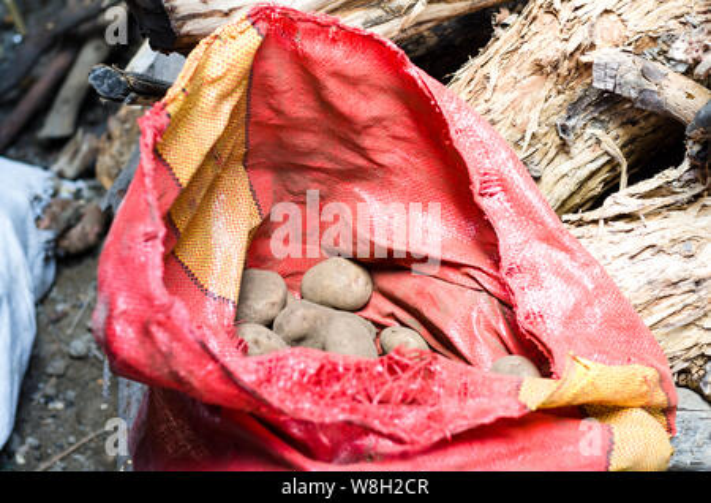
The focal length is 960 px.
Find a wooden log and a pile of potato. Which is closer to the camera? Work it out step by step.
Wooden log: pixel (73, 92), depth ≈ 140.1 cm
Pile of potato: pixel (329, 317), depth ≈ 84.1 cm
Compare the depths: 84.1 < 140.1
Closer to the camera: pile of potato
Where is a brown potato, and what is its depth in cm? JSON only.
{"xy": [321, 326], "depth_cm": 83.1}
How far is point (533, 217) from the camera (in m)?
0.796
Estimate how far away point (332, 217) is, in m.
0.902
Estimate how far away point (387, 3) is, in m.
0.929
